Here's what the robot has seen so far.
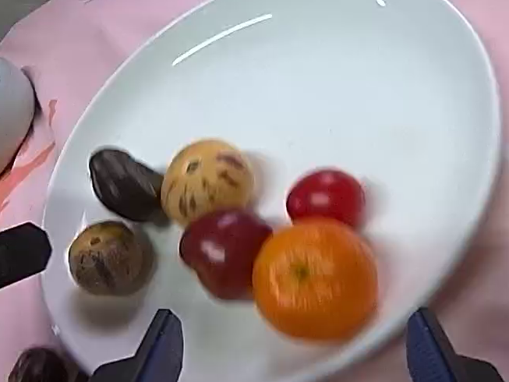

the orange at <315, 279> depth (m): 0.16
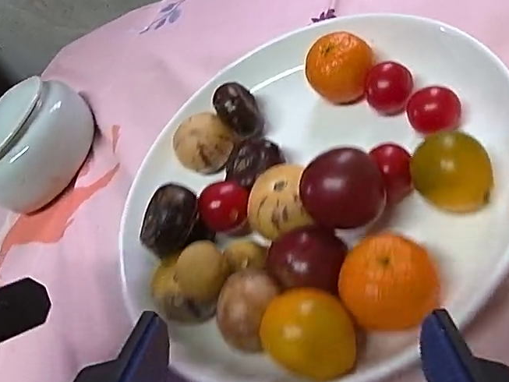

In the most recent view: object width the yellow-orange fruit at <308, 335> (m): 0.04
